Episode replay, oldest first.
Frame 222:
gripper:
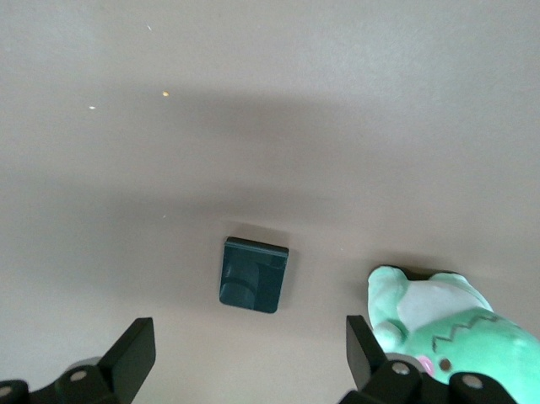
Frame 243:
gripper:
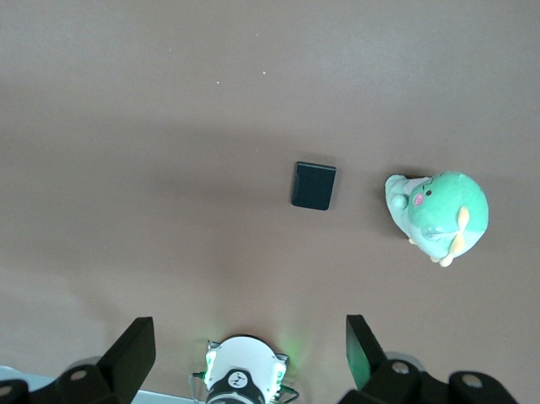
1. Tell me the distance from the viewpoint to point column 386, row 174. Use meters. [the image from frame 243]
~0.595 metres
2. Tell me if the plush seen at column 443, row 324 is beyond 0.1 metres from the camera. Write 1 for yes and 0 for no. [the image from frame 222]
1
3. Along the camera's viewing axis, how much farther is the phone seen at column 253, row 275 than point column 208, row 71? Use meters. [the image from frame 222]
~0.059 metres
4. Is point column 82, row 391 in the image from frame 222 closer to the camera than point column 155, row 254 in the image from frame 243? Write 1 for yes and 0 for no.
1
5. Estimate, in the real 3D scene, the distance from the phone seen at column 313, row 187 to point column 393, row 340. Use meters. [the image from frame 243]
~0.397 metres
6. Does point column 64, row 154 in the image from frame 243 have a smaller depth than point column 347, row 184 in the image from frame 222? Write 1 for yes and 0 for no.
0
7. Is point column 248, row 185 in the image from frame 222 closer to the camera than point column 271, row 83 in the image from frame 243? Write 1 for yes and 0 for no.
1
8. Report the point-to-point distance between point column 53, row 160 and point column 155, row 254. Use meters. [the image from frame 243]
~0.281 metres
